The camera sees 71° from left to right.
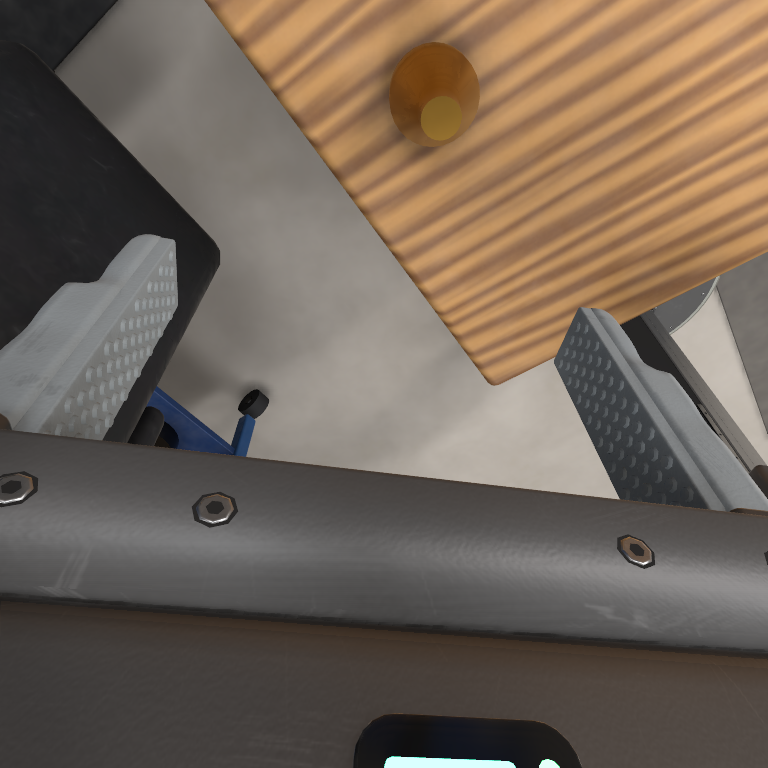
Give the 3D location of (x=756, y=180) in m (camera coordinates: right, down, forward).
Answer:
(0.426, -0.233, 0.613)

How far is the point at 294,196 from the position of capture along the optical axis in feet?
4.845

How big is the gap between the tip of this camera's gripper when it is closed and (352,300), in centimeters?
155.3

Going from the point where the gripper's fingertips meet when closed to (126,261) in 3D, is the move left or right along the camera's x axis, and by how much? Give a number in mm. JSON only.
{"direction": "left", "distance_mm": 58}

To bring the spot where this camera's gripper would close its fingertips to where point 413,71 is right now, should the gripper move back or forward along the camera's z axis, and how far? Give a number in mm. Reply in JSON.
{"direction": "forward", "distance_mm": 350}

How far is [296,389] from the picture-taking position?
191.0 centimetres

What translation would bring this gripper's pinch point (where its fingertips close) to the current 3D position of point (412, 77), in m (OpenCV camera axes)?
(0.027, -0.264, 0.349)

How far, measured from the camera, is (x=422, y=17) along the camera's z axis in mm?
516

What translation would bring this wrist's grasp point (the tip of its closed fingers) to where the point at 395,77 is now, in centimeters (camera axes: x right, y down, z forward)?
(1.2, -27.5, 36.8)

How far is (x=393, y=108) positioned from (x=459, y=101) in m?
0.075

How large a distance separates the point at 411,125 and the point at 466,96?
57 millimetres

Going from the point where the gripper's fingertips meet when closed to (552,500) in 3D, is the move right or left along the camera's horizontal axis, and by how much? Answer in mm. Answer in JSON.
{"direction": "right", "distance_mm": 23}

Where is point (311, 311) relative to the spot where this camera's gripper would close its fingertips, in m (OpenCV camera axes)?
(-0.230, -0.209, 1.557)

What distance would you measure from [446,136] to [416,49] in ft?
0.364

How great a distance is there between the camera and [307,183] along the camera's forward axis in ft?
4.772

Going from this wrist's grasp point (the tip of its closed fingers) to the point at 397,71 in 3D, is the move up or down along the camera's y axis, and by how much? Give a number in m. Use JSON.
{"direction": "up", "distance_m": 0.280}

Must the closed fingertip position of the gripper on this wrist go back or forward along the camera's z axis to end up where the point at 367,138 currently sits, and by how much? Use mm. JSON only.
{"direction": "forward", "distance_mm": 433}

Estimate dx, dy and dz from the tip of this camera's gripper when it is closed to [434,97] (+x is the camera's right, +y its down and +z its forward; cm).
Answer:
(4.4, -22.5, 31.0)

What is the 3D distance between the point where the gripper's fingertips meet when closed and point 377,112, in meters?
0.495

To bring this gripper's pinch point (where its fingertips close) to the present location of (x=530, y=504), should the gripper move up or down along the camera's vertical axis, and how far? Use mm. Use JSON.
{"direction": "down", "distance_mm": 38}
